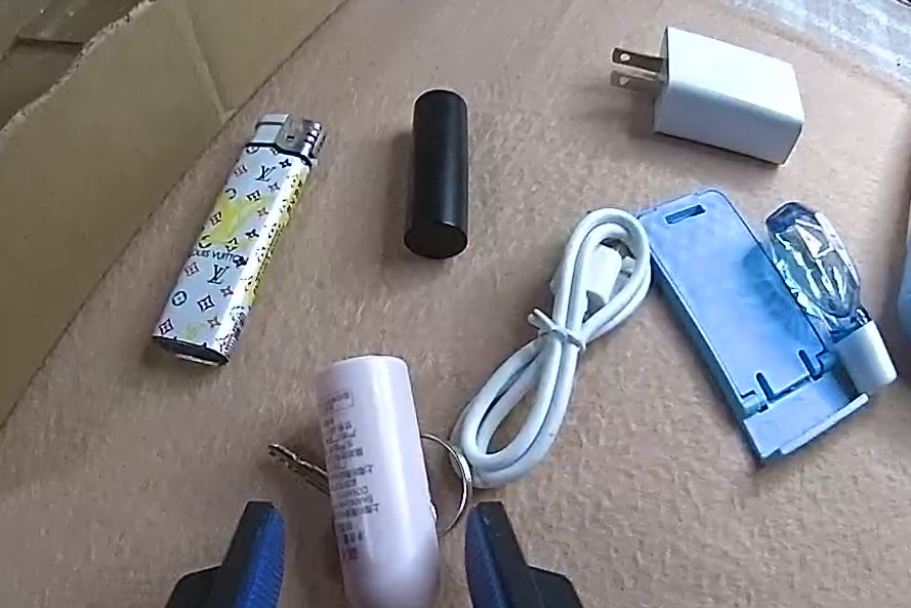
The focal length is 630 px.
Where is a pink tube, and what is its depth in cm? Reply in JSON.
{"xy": [375, 496], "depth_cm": 12.1}
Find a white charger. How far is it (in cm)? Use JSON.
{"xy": [729, 107], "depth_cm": 15.8}
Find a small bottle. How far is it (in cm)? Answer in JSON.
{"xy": [821, 281], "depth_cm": 13.4}
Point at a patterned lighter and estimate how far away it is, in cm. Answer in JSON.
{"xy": [242, 240], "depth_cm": 16.7}
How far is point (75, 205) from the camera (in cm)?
15.1
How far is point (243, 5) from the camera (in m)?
0.17
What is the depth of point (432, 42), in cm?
20.9
